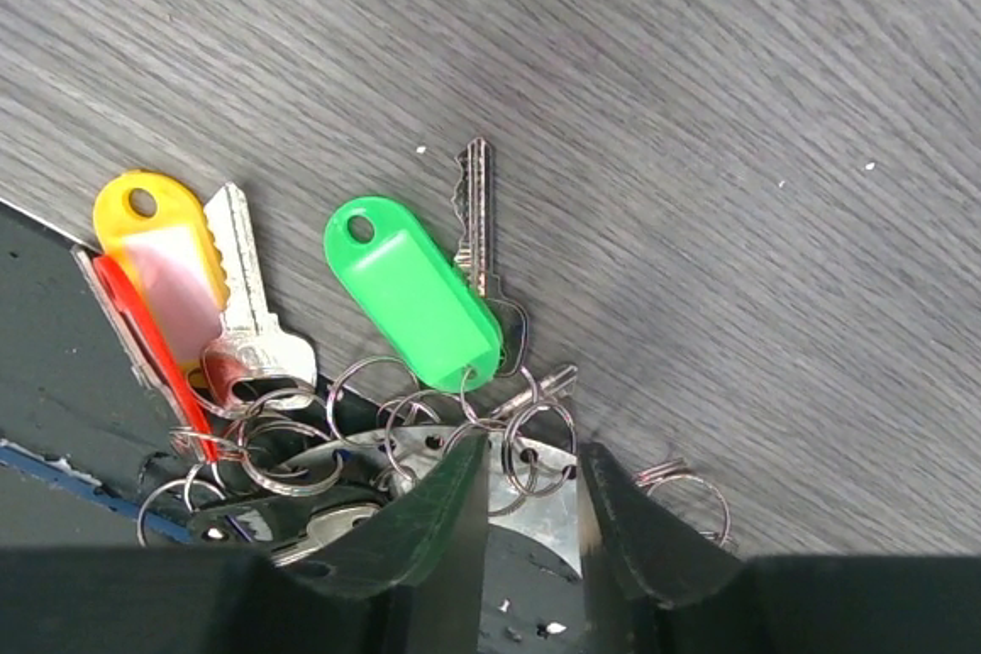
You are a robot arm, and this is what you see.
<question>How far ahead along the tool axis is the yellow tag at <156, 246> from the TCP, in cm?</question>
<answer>Around 2.7 cm to go.</answer>
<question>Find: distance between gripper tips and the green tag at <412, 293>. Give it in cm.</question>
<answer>About 4.5 cm.</answer>
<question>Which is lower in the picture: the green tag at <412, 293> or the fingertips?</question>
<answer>The fingertips are lower in the picture.</answer>
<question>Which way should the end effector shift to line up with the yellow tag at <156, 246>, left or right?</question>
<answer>Left, that's it.</answer>
